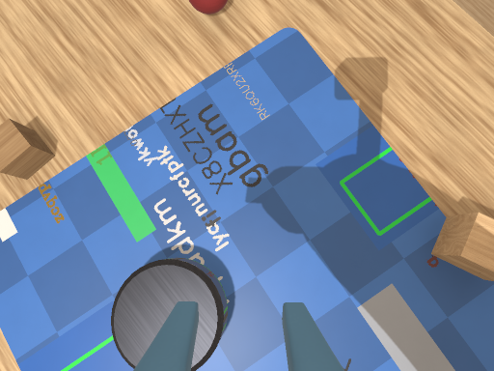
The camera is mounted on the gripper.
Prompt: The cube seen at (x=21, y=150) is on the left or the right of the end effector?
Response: Relative to the gripper, the cube seen at (x=21, y=150) is on the left.

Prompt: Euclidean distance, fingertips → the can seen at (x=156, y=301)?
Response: The Euclidean distance from the gripper fingertips to the can seen at (x=156, y=301) is 17.2 cm.

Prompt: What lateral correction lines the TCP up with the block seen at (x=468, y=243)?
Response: For the fingers to line up with the block seen at (x=468, y=243), the hand should shift 15.7 cm to the right.

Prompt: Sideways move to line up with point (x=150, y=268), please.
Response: The side offset from the fingertips to point (x=150, y=268) works out to 6.9 cm to the left.

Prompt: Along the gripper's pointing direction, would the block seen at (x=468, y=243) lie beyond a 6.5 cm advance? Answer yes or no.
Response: Yes.

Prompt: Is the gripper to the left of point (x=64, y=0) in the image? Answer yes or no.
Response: No.

